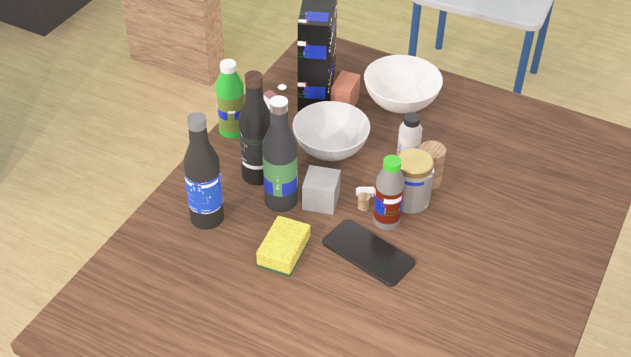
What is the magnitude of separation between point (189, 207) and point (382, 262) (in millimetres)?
349

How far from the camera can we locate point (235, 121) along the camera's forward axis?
1.67 metres

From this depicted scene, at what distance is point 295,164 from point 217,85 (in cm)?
24.7

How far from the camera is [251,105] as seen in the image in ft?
4.87

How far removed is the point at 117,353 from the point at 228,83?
544mm

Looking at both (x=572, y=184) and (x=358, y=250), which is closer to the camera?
(x=358, y=250)

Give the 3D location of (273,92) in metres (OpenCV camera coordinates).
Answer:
(-0.087, -0.178, 1.796)

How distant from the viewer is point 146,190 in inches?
111.30

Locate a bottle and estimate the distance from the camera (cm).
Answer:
[409,132], 160.4 cm

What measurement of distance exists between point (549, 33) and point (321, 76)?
2.08 metres

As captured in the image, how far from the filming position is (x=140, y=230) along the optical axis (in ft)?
4.97

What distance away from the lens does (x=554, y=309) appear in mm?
1402

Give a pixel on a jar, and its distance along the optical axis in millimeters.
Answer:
(417, 179), 1491 millimeters

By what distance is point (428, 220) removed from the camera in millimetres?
1541

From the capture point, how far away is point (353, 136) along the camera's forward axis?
168.1cm

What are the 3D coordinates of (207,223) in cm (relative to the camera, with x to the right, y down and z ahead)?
(-18.9, 7.8, 150.8)

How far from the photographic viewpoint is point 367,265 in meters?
1.45

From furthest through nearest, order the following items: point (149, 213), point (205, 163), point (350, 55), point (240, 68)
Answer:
point (240, 68), point (350, 55), point (149, 213), point (205, 163)

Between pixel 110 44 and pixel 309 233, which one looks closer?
pixel 309 233
